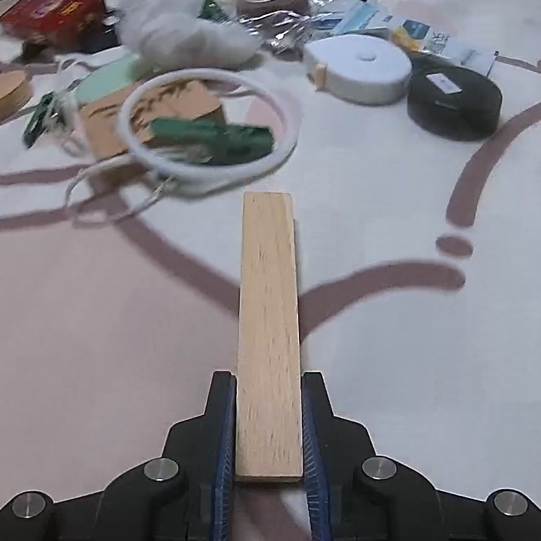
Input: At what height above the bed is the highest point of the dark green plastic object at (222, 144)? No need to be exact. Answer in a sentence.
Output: Its top is 0.02 meters up.
